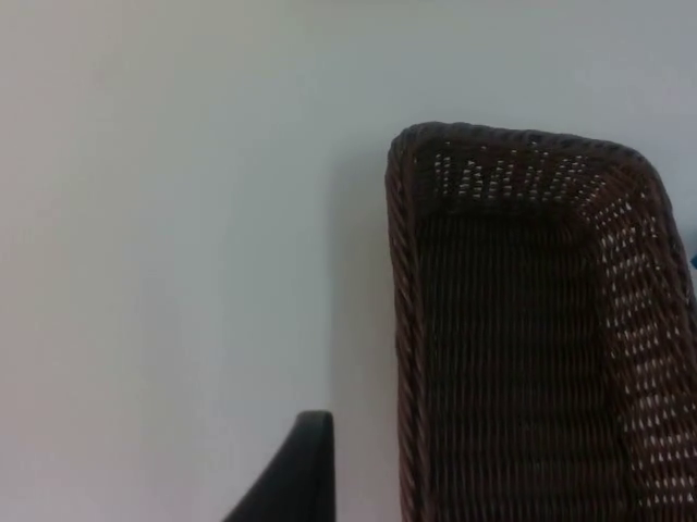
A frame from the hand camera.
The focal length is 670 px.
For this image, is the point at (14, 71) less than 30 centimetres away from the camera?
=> no
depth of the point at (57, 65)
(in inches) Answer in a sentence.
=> The point at (57, 65) lies at roughly 18.7 inches from the camera.
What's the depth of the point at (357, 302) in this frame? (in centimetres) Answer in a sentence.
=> The camera is separated from the point at (357, 302) by 44.8 centimetres.
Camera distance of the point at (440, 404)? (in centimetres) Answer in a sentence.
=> From where the picture was taken, the point at (440, 404) is about 42.1 centimetres away.
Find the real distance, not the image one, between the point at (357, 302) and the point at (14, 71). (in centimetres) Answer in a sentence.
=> Taking depth into account, the point at (357, 302) and the point at (14, 71) are 28.7 centimetres apart.
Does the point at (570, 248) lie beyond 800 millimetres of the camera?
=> no
